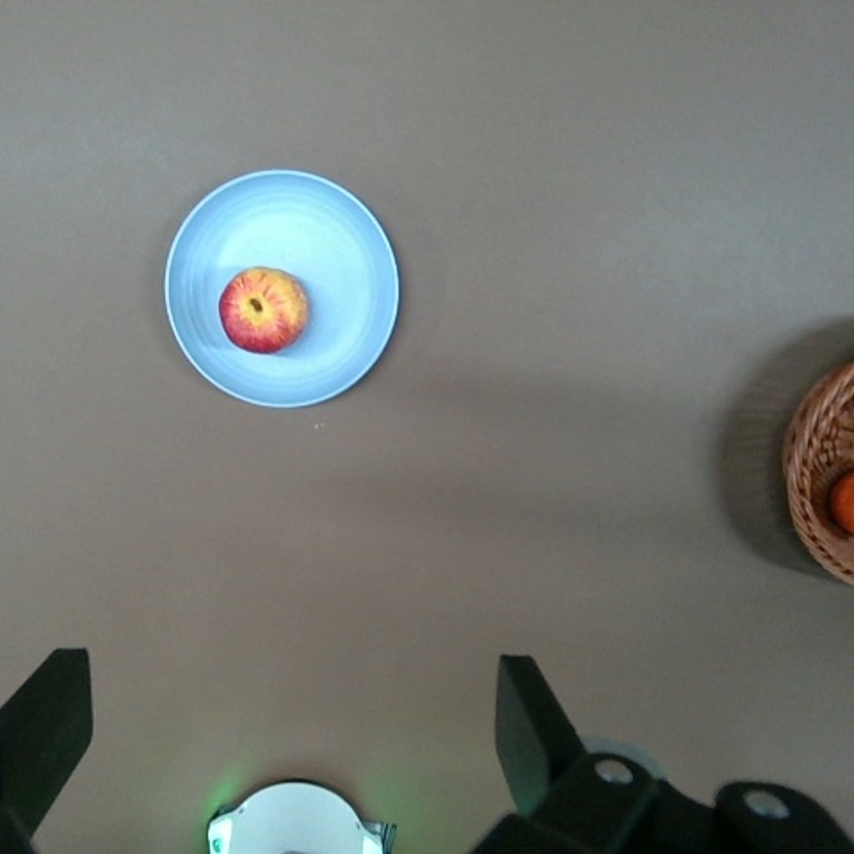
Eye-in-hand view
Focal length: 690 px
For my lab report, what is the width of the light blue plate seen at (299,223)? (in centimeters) 19.8 cm
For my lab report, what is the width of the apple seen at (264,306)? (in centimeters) 7.0 cm
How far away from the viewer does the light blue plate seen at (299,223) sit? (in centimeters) 59.3 cm
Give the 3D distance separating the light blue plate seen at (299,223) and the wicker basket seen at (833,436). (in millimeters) 514 mm
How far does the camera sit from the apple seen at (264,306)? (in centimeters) 55.3 cm
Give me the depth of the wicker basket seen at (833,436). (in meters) 0.615 m
